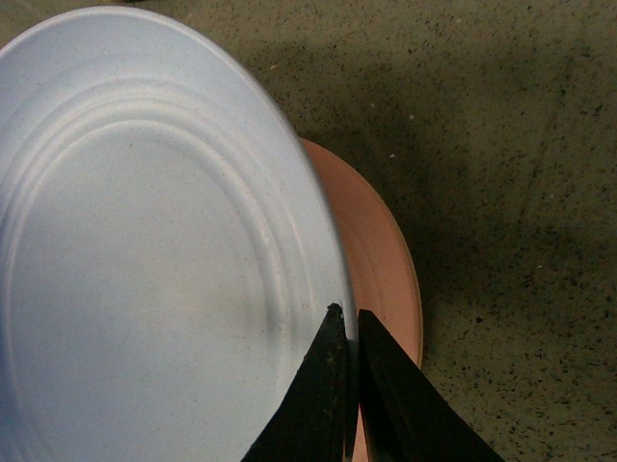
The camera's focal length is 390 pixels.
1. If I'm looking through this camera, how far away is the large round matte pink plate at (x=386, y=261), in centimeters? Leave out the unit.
17.8
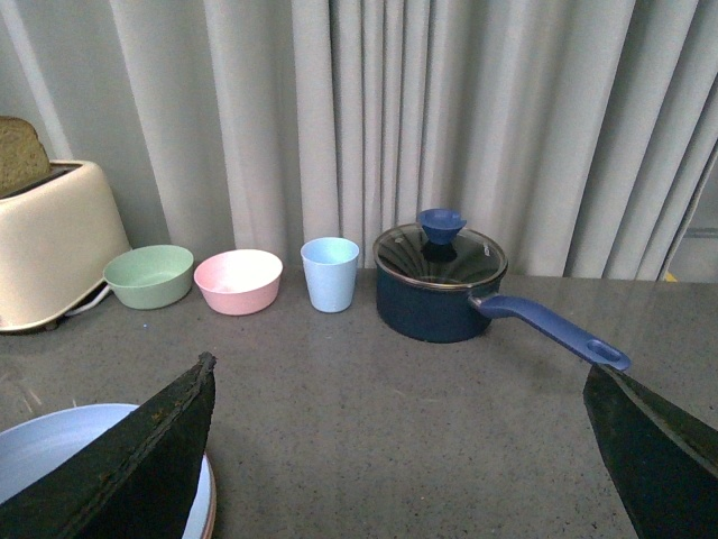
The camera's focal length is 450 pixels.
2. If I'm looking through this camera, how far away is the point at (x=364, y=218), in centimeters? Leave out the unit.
66.8
